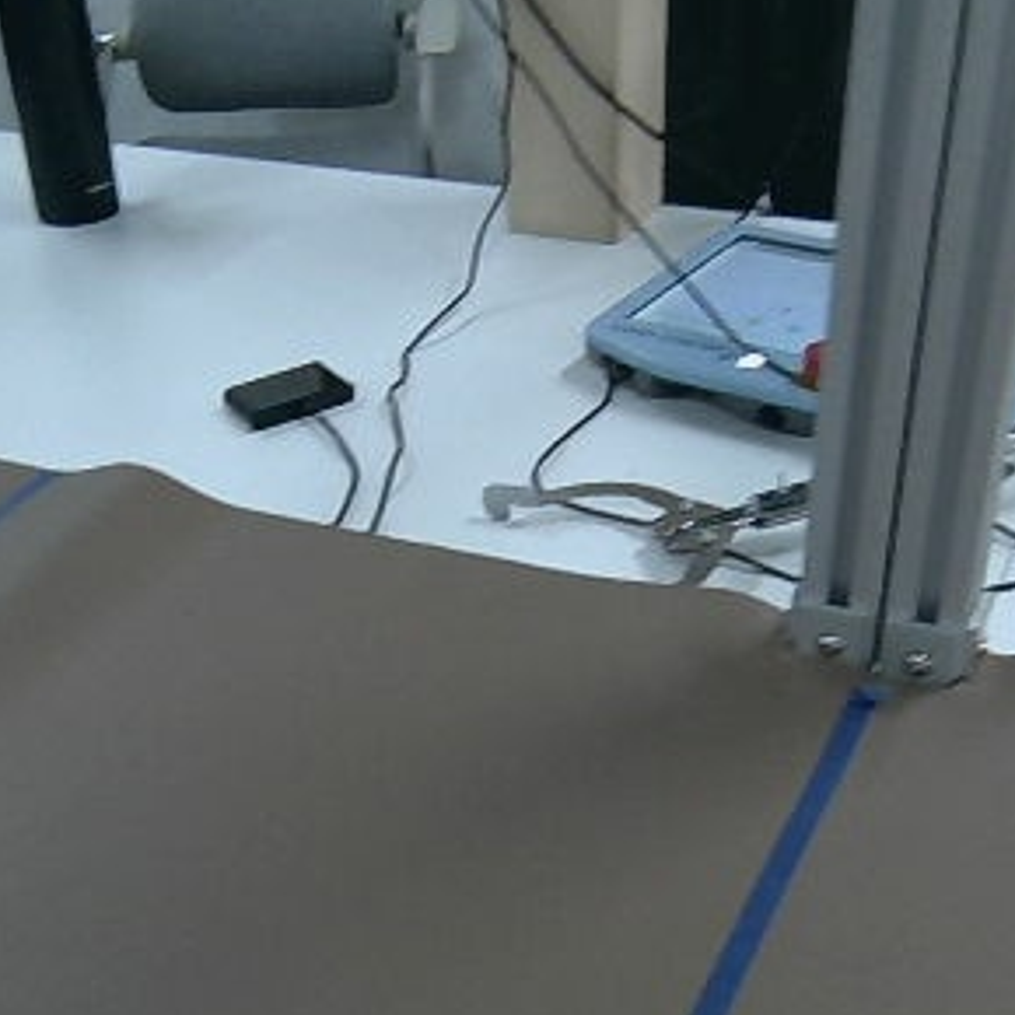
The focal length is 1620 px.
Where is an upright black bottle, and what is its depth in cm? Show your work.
Position in the image: (54, 75)
Opposite edges: (7, 78), (99, 59)
Apparent size = sqrt((99 - 7)**2 + (78 - 59)**2) = 94 px
Actual size ~ 6.5 cm
Distance = focal length * actual size / apparent size = 1620 * 6.5 / 94 = 112.0 cm
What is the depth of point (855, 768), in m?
0.563
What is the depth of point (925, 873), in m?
0.520
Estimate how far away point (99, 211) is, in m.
1.187
